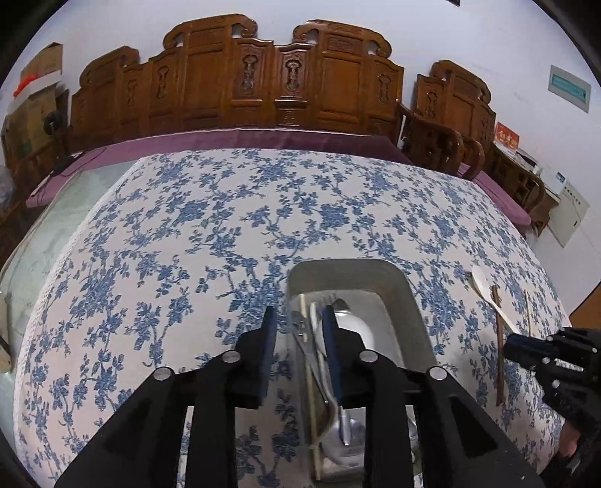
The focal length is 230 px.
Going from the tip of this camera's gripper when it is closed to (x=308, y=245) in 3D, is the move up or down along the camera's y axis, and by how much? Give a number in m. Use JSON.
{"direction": "up", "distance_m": 0.049}

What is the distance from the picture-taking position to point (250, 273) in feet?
0.884

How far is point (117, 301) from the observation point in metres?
0.215

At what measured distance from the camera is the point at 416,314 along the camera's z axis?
197 millimetres

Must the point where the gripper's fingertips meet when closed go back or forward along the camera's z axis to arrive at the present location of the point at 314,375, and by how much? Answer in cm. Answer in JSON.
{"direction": "forward", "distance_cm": 6.3}

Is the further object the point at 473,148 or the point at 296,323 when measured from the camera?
the point at 473,148

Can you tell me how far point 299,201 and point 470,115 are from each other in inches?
58.50

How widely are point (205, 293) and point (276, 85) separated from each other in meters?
1.111

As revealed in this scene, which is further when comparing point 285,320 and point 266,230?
point 266,230

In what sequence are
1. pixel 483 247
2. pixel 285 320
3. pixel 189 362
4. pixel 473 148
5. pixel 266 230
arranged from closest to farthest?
pixel 189 362 → pixel 285 320 → pixel 266 230 → pixel 483 247 → pixel 473 148

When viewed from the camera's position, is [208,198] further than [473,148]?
No

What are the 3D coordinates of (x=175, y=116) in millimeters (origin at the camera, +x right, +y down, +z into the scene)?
(-657, -735, 927)

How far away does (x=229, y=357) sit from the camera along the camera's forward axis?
3.06 inches

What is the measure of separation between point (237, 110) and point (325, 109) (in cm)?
44.5

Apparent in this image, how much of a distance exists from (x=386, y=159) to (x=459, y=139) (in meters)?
0.335

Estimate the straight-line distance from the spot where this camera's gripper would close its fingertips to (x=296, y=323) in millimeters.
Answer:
103

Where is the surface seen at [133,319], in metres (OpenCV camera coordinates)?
(-0.189, 0.073, 0.205)

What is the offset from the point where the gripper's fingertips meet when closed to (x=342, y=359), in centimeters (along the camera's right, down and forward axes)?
(1.6, 0.4, -5.0)

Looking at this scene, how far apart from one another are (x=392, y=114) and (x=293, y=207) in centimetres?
107.5

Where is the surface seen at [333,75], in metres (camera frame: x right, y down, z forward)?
(0.169, -0.910, 0.898)

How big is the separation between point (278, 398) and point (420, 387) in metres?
0.152

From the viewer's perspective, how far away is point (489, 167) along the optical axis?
1110mm

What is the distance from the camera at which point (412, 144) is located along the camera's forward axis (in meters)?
0.893

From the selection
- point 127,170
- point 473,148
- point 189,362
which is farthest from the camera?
point 473,148

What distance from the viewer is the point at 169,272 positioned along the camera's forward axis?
25.6cm

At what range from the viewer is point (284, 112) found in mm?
991

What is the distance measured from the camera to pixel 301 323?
22.8 centimetres
